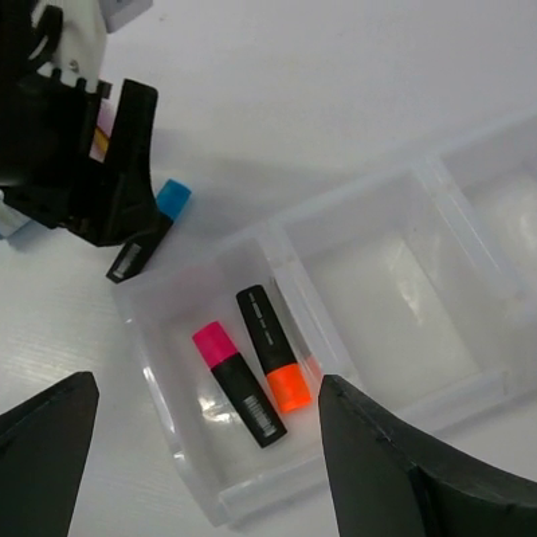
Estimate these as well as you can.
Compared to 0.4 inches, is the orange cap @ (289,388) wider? yes
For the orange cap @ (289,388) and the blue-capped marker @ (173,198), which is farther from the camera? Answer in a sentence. Between the orange cap @ (289,388) and the blue-capped marker @ (173,198), the object deeper in the scene is the blue-capped marker.
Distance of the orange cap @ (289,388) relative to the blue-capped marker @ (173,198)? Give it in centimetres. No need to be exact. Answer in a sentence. A straight line from the blue-capped marker @ (173,198) to the orange cap @ (289,388) would be 19 centimetres long.
